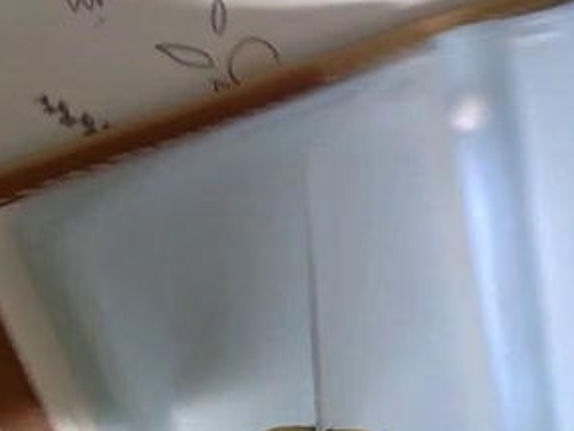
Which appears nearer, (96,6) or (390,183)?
(96,6)

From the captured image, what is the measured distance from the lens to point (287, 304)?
0.380 feet

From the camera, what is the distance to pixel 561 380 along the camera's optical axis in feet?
0.47

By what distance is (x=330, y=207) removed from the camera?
0.375 feet

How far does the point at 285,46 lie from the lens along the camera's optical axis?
105mm

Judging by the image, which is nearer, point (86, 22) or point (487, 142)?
point (86, 22)

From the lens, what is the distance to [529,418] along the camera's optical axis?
143 mm

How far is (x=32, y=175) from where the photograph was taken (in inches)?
3.83

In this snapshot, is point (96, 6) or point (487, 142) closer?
point (96, 6)

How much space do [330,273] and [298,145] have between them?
21 millimetres

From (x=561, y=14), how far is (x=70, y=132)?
0.249ft

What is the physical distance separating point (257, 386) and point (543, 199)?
5.6cm

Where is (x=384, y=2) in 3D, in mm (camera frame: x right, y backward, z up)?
(14, -109, 30)

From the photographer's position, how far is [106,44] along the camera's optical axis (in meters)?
0.10

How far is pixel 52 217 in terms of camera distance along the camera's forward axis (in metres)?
0.10

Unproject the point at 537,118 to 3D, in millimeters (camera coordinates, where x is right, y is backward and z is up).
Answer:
(40, -122, 16)

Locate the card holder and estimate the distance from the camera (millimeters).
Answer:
[557,225], 131 millimeters

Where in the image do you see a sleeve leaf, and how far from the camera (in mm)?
[316, 306], 118 mm

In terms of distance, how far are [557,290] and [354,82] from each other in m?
0.06
